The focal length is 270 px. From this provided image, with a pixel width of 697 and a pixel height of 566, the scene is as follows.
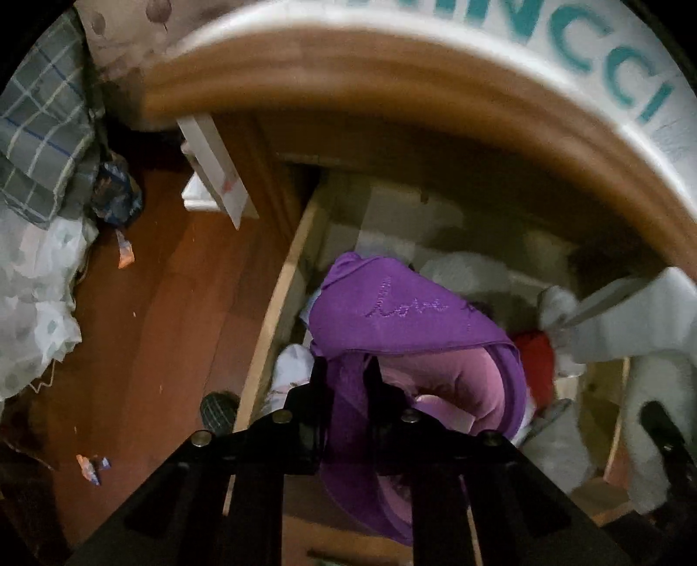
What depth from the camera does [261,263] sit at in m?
0.559

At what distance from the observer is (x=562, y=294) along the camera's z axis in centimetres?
20.8

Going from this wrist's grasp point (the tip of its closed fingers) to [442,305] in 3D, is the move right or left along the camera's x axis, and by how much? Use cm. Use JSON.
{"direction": "right", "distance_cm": 5.0}

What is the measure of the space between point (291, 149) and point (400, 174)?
0.063 m

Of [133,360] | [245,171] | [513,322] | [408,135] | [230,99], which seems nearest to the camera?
[230,99]

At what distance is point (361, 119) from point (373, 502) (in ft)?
0.530

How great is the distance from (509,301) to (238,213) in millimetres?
293

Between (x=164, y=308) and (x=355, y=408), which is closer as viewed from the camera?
(x=355, y=408)

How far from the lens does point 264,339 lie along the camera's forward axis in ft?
0.593

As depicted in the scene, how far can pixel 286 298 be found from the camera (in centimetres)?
19.3

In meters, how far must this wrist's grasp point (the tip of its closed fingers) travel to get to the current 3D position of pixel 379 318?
0.029

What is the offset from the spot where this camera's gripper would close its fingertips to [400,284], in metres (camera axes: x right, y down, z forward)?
(0.028, -0.041, 0.010)

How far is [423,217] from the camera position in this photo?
283 millimetres

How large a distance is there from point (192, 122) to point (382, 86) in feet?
0.464

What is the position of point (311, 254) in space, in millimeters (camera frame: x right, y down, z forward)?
(-31, -36, 228)

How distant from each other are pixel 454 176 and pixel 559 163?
0.217ft

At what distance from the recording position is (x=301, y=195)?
0.207 meters

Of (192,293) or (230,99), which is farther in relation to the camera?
(192,293)

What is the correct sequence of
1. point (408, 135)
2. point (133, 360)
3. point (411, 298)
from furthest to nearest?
point (133, 360) > point (411, 298) > point (408, 135)

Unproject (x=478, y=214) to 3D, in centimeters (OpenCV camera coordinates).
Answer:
(15.5, -9.6, 28.2)

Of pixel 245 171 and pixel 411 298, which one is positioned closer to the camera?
pixel 411 298

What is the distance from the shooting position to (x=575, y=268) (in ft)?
0.861

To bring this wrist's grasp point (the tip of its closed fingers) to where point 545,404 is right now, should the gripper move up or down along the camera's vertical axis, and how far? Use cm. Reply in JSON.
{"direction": "down", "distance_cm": 6.0}

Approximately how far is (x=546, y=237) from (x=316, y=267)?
290mm

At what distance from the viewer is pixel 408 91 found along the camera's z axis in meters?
0.062

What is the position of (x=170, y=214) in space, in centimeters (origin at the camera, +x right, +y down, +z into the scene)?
(-50.4, -23.3, 62.0)

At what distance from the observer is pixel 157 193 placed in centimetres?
65.4
